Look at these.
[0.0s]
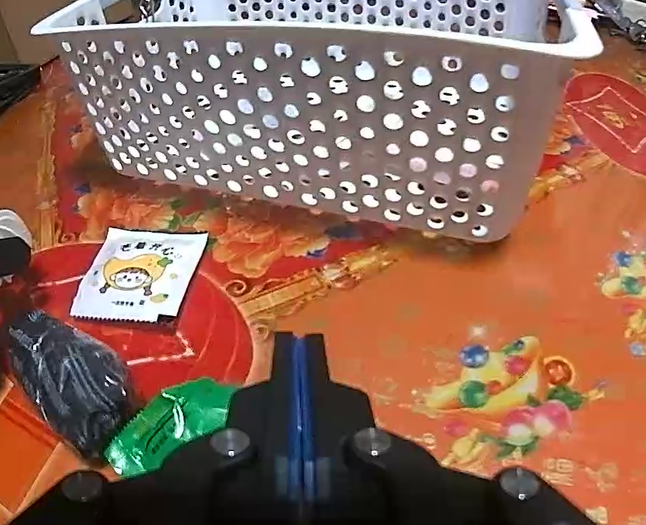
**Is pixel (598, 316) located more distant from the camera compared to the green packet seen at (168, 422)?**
yes

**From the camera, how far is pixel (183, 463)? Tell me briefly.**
Maybe 77 millimeters.

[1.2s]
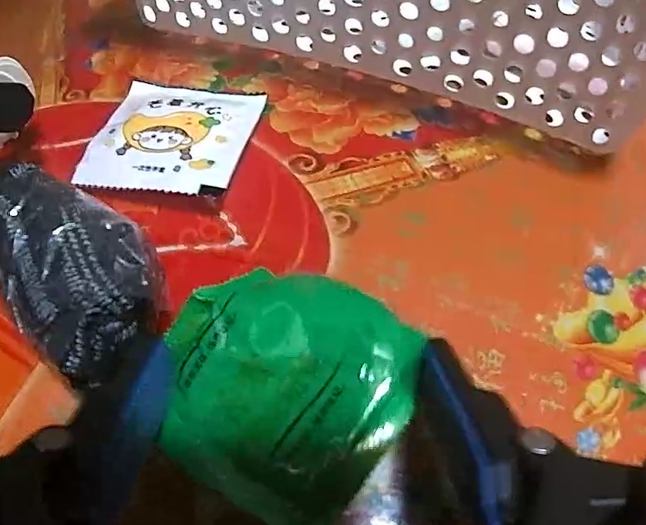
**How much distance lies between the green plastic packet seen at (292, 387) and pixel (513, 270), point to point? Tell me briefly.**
Approximately 95 millimeters.

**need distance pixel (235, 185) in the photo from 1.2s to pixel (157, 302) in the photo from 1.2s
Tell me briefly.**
About 75 millimeters, straight-line.

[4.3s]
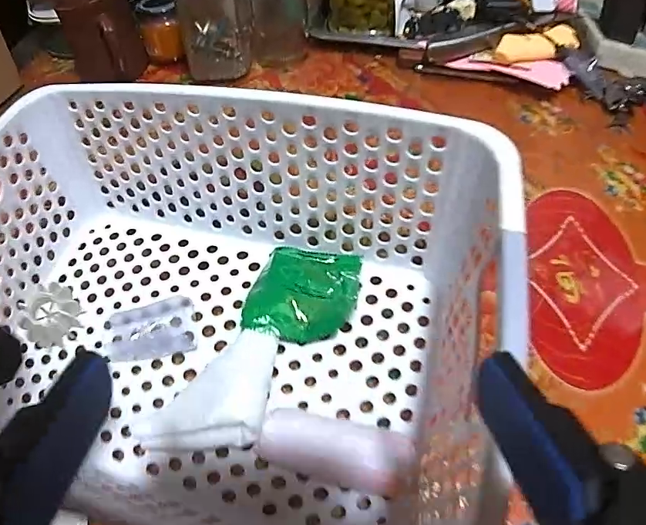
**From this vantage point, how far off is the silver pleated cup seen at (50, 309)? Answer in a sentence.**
Its depth is about 293 millimeters.

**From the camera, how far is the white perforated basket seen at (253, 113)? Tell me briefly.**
248 millimeters or so.

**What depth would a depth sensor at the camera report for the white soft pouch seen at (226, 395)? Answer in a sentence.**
Its depth is about 233 millimeters.

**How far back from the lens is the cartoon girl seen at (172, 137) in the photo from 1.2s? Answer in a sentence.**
It's roughly 172 millimeters from the lens.

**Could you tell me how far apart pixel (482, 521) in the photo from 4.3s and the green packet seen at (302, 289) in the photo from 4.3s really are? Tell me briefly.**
Somewhere around 189 millimeters.

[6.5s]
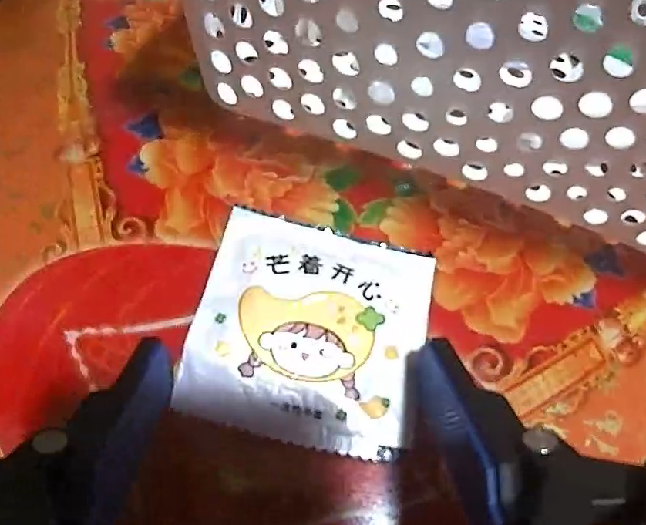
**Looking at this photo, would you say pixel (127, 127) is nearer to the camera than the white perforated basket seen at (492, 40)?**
no

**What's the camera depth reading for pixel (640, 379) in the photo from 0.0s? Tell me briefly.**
Close to 190 millimeters.

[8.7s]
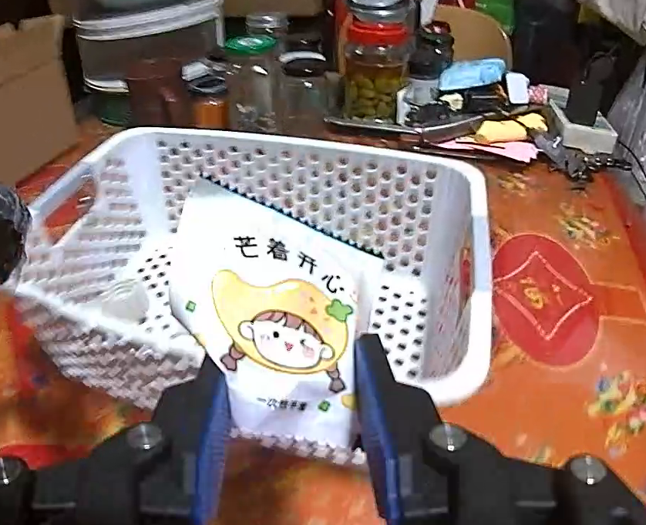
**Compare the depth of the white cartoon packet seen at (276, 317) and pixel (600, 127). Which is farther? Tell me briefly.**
Pixel (600, 127), by depth.

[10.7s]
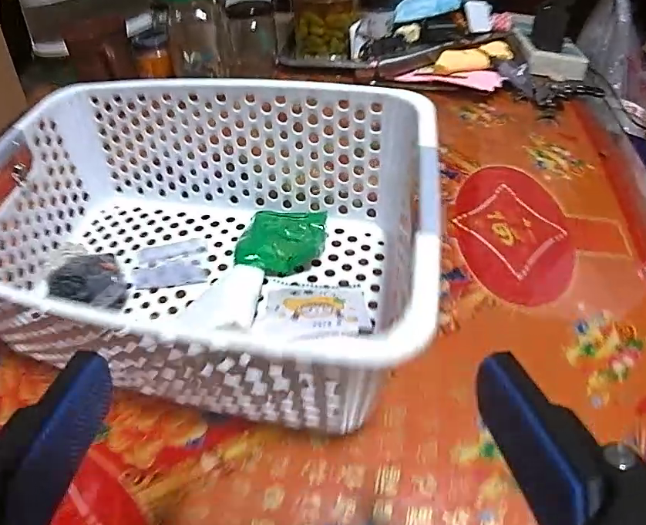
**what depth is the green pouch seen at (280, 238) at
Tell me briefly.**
Roughly 355 millimeters from the viewpoint.

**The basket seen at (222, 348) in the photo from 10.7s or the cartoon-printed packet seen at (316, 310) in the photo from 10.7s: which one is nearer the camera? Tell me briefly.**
The basket, it seems.

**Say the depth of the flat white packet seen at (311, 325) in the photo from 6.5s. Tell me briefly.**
Somewhere near 136 millimeters.

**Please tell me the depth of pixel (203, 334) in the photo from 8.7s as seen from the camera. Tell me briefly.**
About 118 millimeters.

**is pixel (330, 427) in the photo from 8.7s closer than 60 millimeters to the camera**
no

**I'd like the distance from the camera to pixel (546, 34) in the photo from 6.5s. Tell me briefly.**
Close to 93 millimeters.

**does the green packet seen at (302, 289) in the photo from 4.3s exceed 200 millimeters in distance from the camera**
yes

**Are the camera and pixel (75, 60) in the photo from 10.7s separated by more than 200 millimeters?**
yes

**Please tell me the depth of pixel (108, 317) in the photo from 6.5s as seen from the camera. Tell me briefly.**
139 millimeters or so.

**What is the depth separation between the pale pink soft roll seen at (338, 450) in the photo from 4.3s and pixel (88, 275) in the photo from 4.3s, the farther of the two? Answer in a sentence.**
It's 91 millimeters farther away.

